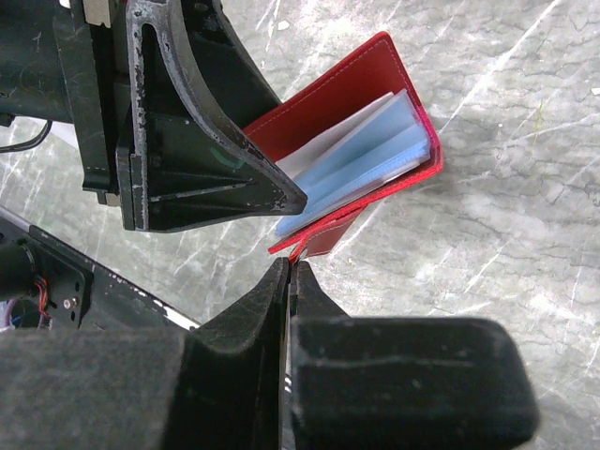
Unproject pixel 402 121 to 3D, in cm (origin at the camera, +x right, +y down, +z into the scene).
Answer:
(4.8, -5.1, 18.6)

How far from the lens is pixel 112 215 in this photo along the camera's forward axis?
36.5 cm

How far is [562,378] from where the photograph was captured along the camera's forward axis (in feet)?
0.70

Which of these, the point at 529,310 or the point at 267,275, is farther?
the point at 529,310

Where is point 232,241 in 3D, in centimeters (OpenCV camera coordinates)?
(-6.2, 1.6, 30.6)

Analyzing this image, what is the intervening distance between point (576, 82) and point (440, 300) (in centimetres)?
14.7

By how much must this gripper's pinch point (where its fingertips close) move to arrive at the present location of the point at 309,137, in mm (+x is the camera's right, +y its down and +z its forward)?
(5, -66, 63)

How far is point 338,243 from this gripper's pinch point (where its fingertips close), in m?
0.12

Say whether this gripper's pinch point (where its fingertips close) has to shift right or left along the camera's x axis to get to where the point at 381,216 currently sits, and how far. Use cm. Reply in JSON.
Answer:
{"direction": "right", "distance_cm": 5.4}

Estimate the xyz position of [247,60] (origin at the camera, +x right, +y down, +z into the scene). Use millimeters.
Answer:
(-31, -83, 189)

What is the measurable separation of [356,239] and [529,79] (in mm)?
141

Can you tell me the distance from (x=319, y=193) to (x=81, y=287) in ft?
1.02

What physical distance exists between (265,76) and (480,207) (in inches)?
7.06

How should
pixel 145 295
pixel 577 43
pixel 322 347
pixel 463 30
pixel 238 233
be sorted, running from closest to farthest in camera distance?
pixel 322 347 < pixel 577 43 < pixel 463 30 < pixel 238 233 < pixel 145 295

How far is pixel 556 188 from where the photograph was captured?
208mm

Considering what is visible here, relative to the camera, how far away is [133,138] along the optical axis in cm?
13.2

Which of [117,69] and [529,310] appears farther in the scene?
[529,310]

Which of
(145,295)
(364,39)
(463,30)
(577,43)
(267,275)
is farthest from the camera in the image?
(145,295)

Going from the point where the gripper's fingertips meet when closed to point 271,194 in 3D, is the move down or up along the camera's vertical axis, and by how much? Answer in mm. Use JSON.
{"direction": "up", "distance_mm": 30}

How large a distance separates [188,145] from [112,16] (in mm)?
49

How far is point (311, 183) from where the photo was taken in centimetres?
20.3

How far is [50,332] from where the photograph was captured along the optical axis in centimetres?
3.4

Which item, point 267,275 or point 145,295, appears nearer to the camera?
point 267,275

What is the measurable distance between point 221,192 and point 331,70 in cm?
8.1

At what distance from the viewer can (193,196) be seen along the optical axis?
0.17 metres

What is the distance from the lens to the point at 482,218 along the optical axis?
0.23 m

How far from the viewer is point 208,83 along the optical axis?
18.9cm
